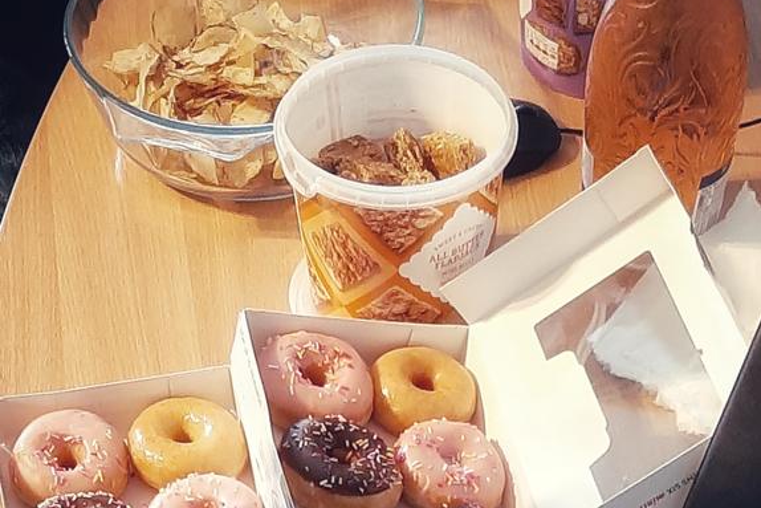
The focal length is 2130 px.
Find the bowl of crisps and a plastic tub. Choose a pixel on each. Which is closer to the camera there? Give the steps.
Bowl of crisps: at (230, 36), depth ≈ 171.2 cm
Plastic tub: at (405, 218), depth ≈ 150.0 cm
Depths: 150.0 < 171.2
Closer: plastic tub
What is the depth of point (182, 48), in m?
1.714
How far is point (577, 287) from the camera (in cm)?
149.2
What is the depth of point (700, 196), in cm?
161.5
